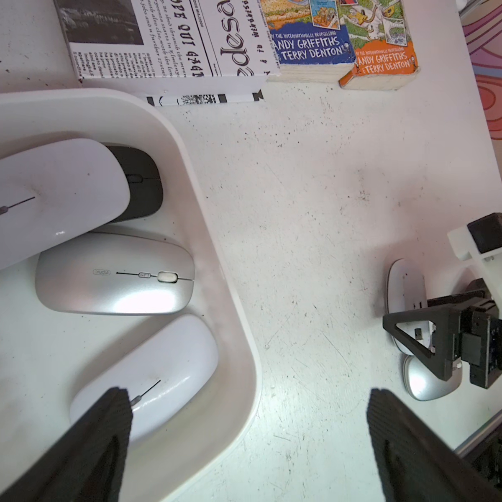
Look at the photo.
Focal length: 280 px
Question: If the gripper moves left in the camera's view, relative to the silver mouse at 105,272 is it heading toward it or away from it?
Answer: toward it

Question: If the arm was aimed at the black mouse at 136,161 but stopped at the white mouse at 38,197, on which side of its target did it miss, left or right?
Answer: left

Question: Suppose the lens faces south horizontally: is the black mouse at 136,161 more to the west or east of the image centre?
Answer: east

